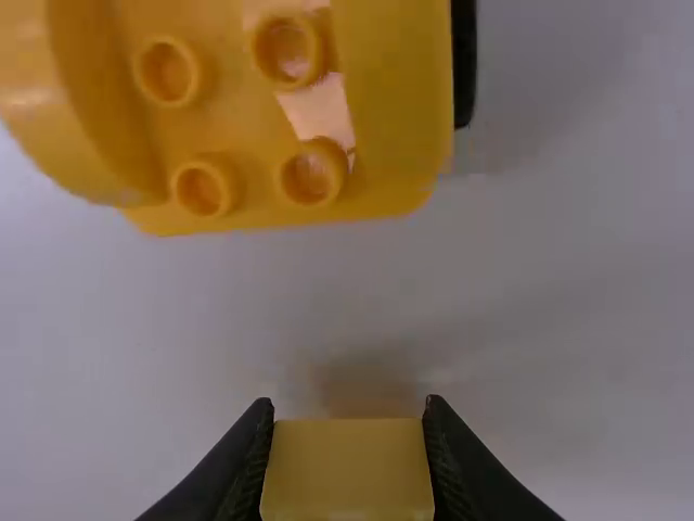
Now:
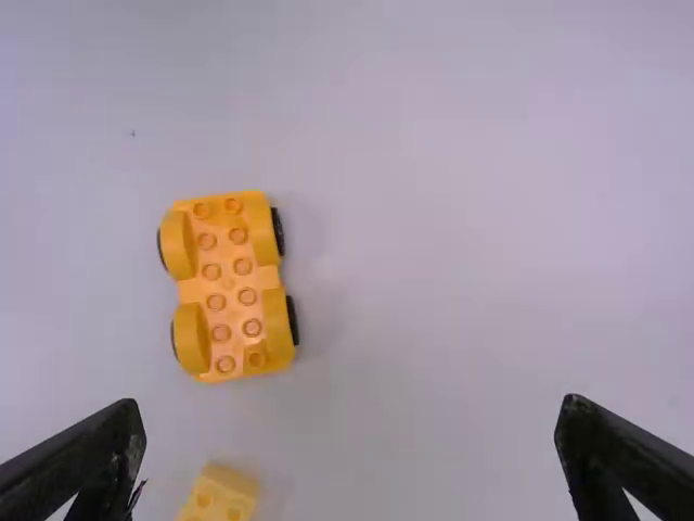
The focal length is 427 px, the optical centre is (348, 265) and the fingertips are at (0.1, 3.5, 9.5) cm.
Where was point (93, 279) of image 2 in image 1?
out of view
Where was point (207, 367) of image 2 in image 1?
[153, 192]
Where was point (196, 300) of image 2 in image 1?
out of view
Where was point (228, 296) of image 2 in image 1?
out of view
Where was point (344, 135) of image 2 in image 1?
out of view
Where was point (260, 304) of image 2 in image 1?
out of view
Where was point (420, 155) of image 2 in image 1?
out of view
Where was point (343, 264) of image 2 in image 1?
out of view
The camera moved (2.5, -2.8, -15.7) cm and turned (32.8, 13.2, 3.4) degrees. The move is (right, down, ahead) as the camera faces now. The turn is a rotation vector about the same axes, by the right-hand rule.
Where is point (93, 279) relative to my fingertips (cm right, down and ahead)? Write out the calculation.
In image 1: out of view, so can't triangulate
Depth ≈ 23.0 cm
Right of the camera ≈ -13.9 cm
Down from the camera ≈ 0.8 cm
From the fingertips = (right, down, depth) − fingertips = (-13.9, 0.8, 23.0) − (0.1, 3.5, 9.5) = (-14.0, -2.7, 13.5) cm
Would the fingertips close on that exact spot? no
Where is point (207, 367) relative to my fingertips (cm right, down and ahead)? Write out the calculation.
In image 1: (153, 192)
Lens distortion: small
Corrected for the turn = (153, 192) rotated by (-32.8, -13.2, -3.4) degrees = (-6, 476)
Disparity in x = -6 − 207 = -213 px
Pixels from centre = -6 − 348 = -354 px
Depth = (focal length × move right − pixels from centre × move ahead) ÷ disparity = (427 × 2.5 − (-354) × (-15.7)) ÷ (-213) = (1067.5 − 5557.8) ÷ (-213) = -4490.3 ÷ (-213) = 21.1 cm
Right of the camera = (x − centre x) × depth ÷ focal length = (207 − 348) × 21.1 ÷ 427 = -7.0 cm
Down from the camera = (y − centre y) × depth ÷ focal length = (367 − 265) × 21.1 ÷ 427 = 5.0 cm
From the fingertips = (right, down, depth) − fingertips = (-7.0, 5.0, 21.1) − (0.1, 3.5, 9.5) = (-7.1, 1.5, 11.6) cm
Would the fingertips close on that exact spot? no
